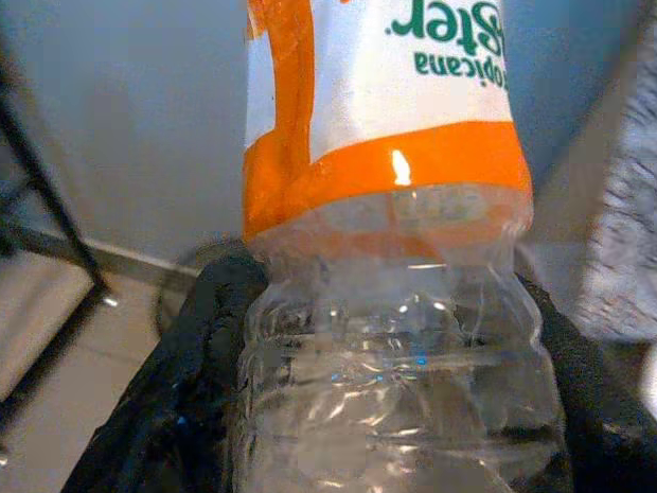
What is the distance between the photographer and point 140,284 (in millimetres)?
964

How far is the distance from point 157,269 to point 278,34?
0.931 m

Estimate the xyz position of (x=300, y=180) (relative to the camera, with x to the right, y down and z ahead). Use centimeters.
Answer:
(-0.4, -1.0, 6.6)

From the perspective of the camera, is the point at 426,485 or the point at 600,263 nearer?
the point at 426,485

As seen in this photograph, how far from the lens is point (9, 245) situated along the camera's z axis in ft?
2.980

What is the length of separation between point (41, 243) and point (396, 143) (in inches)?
41.99

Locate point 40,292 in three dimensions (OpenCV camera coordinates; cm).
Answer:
(-58.9, 9.3, 88.2)

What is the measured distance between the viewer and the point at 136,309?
93.1cm

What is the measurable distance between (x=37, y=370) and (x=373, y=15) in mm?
989

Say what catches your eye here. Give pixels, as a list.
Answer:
- bottle [390, 260]

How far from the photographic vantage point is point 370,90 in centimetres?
6.2

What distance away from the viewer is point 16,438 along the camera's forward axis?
808 mm

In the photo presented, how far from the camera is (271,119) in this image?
72 mm

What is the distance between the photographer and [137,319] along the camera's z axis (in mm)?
916

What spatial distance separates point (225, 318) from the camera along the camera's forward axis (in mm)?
70

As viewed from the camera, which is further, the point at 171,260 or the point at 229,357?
the point at 171,260

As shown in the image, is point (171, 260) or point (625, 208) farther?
point (171, 260)
